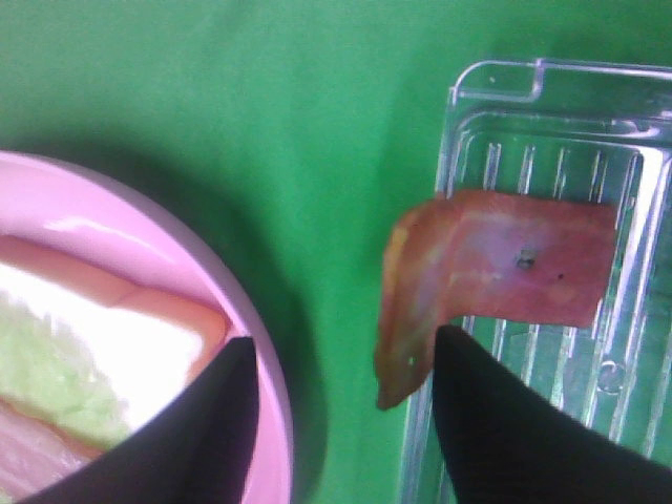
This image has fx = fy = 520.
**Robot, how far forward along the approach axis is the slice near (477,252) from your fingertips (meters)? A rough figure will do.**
Roughly 0.06 m.

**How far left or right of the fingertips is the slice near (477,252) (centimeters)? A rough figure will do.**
Something like 5 cm right.

